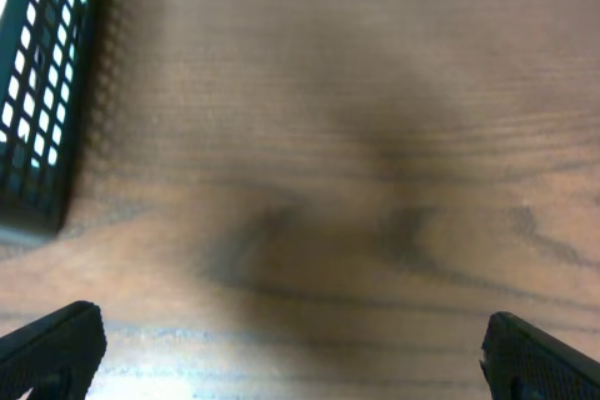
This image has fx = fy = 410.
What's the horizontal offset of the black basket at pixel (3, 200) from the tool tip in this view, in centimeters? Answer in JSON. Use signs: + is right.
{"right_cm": -11.2}
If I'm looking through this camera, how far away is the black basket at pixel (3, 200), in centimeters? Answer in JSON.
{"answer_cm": 15.7}
